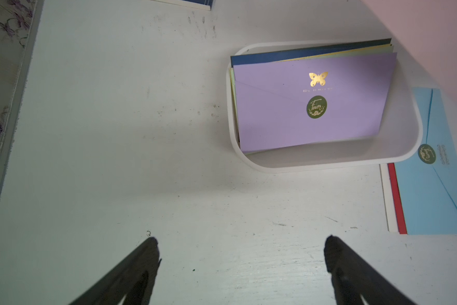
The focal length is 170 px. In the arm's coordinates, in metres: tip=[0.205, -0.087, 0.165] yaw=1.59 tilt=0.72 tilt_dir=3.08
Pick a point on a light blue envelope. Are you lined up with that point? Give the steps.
Light blue envelope: at (436, 192)
Going straight down, the gripper lands at: (238, 214)
Offset right in the picture: about 0.305 m
Offset up in the picture: about 0.026 m
Picture right, in the arm's axes = (cos(yaw), sin(yaw)) = (cos(1.59), sin(1.59)) = (-0.019, 1.000)
Picture up, in the arm's axes = (-sin(yaw), cos(yaw)) = (-1.000, -0.019)
Move = offset right * picture right + offset up * picture up = 0.305 * (-0.019, 1.000) + 0.026 * (-1.000, -0.019) = (-0.032, 0.305) m
New position = tip + move = (0.205, -0.087) + (-0.032, 0.305) = (0.173, 0.218) m
Length of the move = sqrt((-0.032)^2 + 0.305^2) = 0.307 m
Lined up (within 0.02 m)? 0.307 >= 0.02, so no
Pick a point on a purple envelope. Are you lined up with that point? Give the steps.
Purple envelope: at (296, 122)
Going straight down, the gripper lands at: (238, 214)
Offset right in the picture: about 0.077 m
Offset up in the picture: about 0.115 m
Picture right, in the arm's axes = (cos(yaw), sin(yaw)) = (cos(1.59), sin(1.59)) = (-0.019, 1.000)
Picture up, in the arm's axes = (-sin(yaw), cos(yaw)) = (-1.000, -0.019)
Move = offset right * picture right + offset up * picture up = 0.077 * (-0.019, 1.000) + 0.115 * (-1.000, -0.019) = (-0.116, 0.075) m
New position = tip + move = (0.205, -0.087) + (-0.116, 0.075) = (0.089, -0.012) m
Length of the move = sqrt((-0.116)^2 + 0.075^2) = 0.138 m
Lined up (within 0.02 m)? 0.138 >= 0.02, so no
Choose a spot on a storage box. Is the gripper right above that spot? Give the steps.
Storage box: at (323, 166)
Going straight down, the gripper lands at: (238, 214)
Offset right in the picture: about 0.110 m
Offset up in the picture: about 0.058 m
Picture right, in the arm's axes = (cos(yaw), sin(yaw)) = (cos(1.59), sin(1.59)) = (-0.019, 1.000)
Picture up, in the arm's axes = (-sin(yaw), cos(yaw)) = (-1.000, -0.019)
Move = offset right * picture right + offset up * picture up = 0.110 * (-0.019, 1.000) + 0.058 * (-1.000, -0.019) = (-0.060, 0.109) m
New position = tip + move = (0.205, -0.087) + (-0.060, 0.109) = (0.145, 0.022) m
Length of the move = sqrt((-0.060)^2 + 0.109^2) = 0.124 m
Lined up (within 0.02 m)? 0.124 >= 0.02, so no
